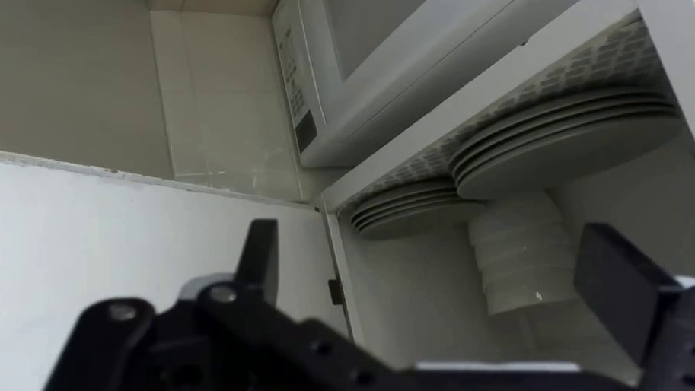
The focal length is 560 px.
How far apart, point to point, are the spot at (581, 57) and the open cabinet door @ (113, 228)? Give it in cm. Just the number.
47.2

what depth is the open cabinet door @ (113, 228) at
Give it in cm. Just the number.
53.5

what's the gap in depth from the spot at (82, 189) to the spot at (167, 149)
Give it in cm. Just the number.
33.9

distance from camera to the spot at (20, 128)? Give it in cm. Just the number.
76.0

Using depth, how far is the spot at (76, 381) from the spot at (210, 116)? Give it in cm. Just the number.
85.5

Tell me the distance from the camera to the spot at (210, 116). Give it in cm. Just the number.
90.7

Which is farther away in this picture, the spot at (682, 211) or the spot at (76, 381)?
spot at (682, 211)

